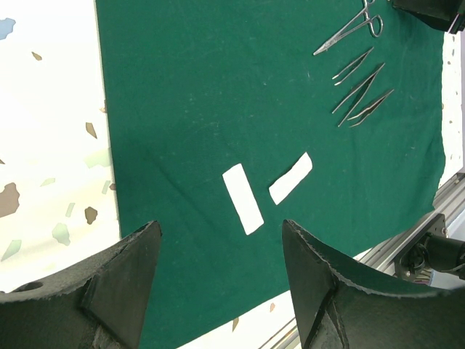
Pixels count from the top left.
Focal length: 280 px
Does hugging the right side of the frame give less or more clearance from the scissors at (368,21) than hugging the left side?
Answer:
less
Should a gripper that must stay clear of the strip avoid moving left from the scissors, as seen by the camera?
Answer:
yes
